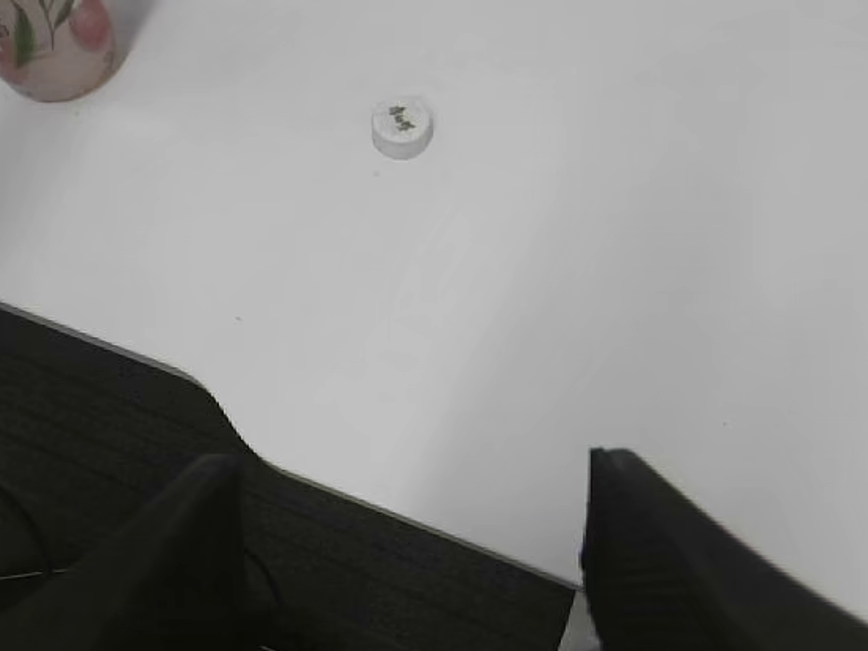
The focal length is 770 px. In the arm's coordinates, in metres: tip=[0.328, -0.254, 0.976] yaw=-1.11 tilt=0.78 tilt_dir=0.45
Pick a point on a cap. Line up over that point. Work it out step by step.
Cap: at (402, 125)
Going straight down, the gripper lands at: (392, 619)
Offset right in the image ~ 0.002 m
Offset up in the image ~ 0.212 m
Image right, in the arm's axes = (cos(yaw), sin(yaw)) = (cos(-1.11), sin(-1.11)) = (0.445, -0.896)
Image up, in the arm's axes = (-sin(yaw), cos(yaw)) = (0.896, 0.445)
Move = offset right * image right + offset up * image up = 0.002 * (0.445, -0.896) + 0.212 * (0.896, 0.445) = (0.191, 0.093) m
New position = tip + move = (0.328, -0.254) + (0.191, 0.093) = (0.519, -0.161) m
Distance to move = sqrt(0.191**2 + 0.093**2) = 0.212 m
Lined up already (within 0.02 m)? 0.212 >= 0.02, so no
